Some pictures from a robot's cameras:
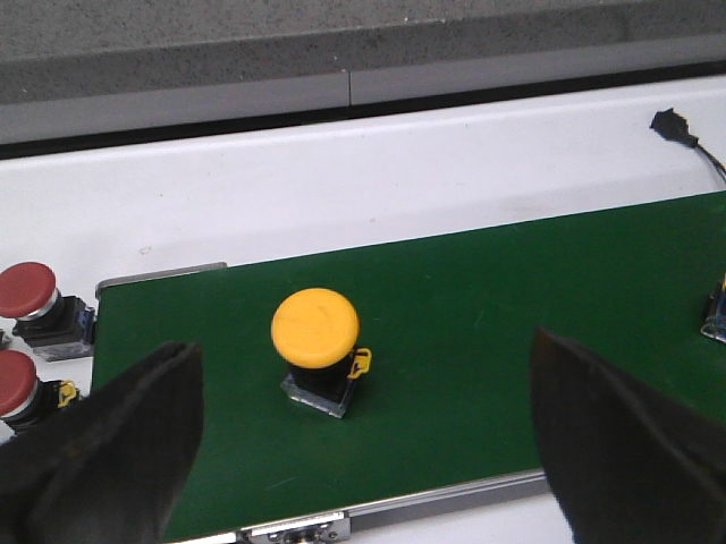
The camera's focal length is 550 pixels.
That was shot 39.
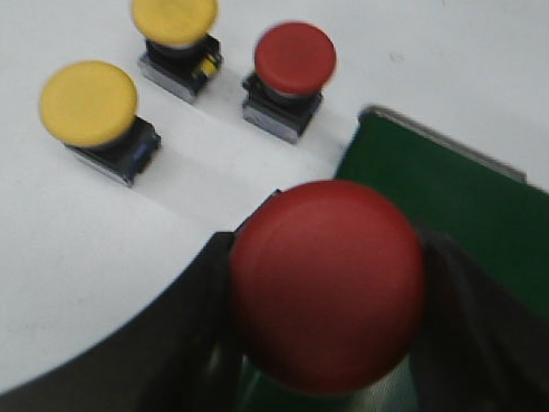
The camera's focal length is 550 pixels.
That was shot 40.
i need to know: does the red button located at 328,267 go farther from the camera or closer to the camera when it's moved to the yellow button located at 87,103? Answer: farther
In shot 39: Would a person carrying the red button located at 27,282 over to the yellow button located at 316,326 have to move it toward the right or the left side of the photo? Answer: right
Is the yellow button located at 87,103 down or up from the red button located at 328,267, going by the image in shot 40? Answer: up
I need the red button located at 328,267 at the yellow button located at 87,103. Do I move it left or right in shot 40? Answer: left
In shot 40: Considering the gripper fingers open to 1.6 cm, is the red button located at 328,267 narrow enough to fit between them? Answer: no
